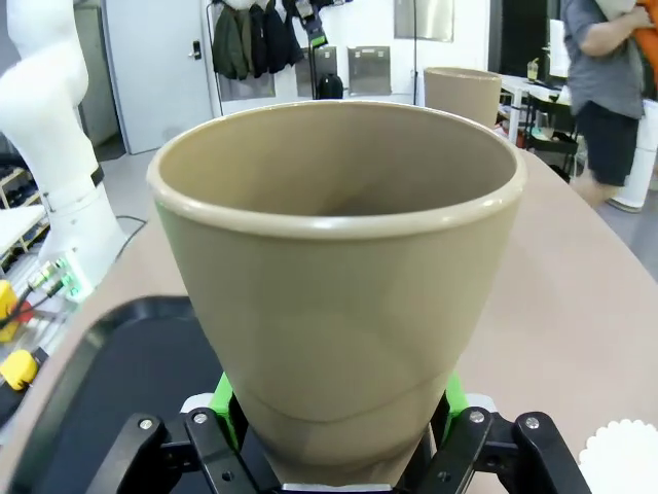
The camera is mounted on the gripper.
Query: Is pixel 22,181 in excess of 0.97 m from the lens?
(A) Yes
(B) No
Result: A
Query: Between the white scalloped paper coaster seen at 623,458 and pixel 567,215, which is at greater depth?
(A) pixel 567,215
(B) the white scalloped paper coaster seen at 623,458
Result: A
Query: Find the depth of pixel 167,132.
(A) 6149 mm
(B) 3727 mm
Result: B
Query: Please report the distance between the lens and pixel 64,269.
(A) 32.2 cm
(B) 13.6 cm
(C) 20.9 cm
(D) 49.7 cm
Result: D
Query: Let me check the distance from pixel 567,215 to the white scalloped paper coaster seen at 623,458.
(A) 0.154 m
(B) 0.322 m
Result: B
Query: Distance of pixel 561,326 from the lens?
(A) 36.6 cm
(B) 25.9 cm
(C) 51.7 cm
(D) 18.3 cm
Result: B
